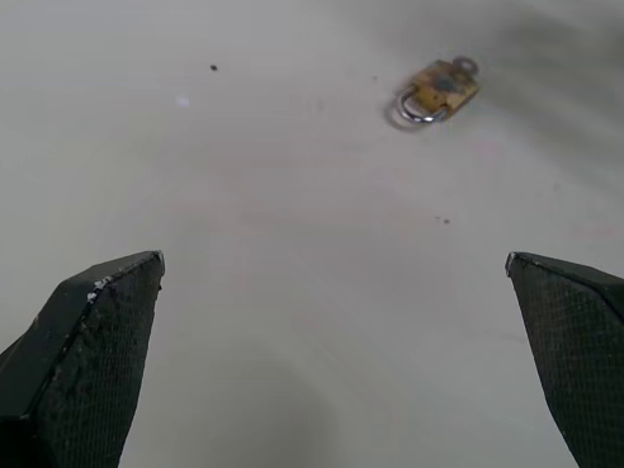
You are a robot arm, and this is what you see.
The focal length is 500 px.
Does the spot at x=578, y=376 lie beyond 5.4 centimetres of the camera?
yep

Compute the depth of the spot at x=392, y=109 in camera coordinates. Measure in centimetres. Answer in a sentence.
The z-distance from the camera to the spot at x=392, y=109 is 19.8 centimetres.

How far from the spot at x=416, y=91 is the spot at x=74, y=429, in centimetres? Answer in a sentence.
The straight-line distance between the spot at x=74, y=429 and the spot at x=416, y=91 is 18.2 centimetres.

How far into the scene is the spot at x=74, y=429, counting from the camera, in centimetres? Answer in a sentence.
The range from the camera to the spot at x=74, y=429 is 6.2 centimetres.

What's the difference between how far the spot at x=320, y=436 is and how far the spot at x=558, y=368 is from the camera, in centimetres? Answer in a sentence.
From the camera, the spot at x=320, y=436 is more distant than the spot at x=558, y=368 by 3.5 centimetres.

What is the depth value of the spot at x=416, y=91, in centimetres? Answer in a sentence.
The z-distance from the camera to the spot at x=416, y=91 is 20.7 centimetres.

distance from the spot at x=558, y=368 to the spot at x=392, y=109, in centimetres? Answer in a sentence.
The spot at x=558, y=368 and the spot at x=392, y=109 sit about 13.4 centimetres from each other.

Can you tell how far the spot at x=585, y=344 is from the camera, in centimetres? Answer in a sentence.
The spot at x=585, y=344 is at a depth of 7.7 centimetres.

